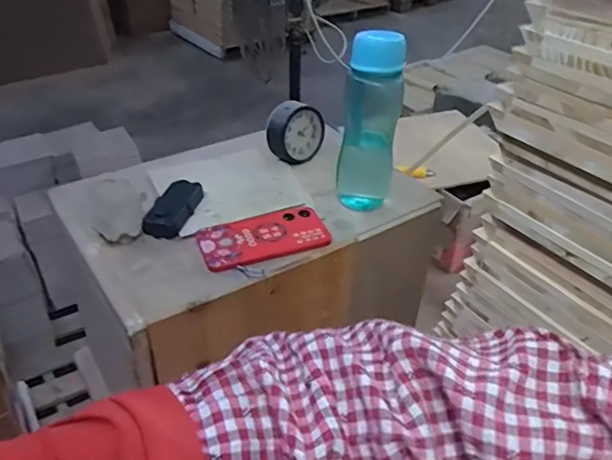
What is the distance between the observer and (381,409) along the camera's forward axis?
0.222 meters

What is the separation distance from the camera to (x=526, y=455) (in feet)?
0.668

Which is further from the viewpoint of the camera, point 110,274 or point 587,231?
point 110,274

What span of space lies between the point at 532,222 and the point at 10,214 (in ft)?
4.901

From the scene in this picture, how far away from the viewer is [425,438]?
216 millimetres

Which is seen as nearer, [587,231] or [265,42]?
[587,231]

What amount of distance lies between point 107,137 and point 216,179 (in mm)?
1035

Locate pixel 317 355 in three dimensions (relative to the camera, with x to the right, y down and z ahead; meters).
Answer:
(0.006, 0.060, 0.250)

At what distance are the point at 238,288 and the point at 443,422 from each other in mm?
400

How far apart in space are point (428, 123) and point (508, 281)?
0.954 meters

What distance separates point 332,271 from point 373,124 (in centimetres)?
21.0

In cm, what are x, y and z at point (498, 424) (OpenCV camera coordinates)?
(7.7, 7.7, 21.0)

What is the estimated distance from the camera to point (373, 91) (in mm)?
708

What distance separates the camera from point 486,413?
0.212 metres

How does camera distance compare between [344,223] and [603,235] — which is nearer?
[603,235]

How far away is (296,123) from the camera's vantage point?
2.737 ft

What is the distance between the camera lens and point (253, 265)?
2.121 feet

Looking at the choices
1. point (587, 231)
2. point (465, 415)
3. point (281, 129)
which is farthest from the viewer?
point (281, 129)

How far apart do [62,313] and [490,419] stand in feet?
6.414

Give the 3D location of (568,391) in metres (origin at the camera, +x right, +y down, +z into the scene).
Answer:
(0.111, 0.068, 0.223)

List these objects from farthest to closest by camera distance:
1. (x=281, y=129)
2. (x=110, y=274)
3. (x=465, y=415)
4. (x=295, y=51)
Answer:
(x=295, y=51)
(x=281, y=129)
(x=110, y=274)
(x=465, y=415)

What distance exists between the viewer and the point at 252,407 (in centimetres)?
23.9

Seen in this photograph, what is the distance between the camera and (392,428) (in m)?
0.216
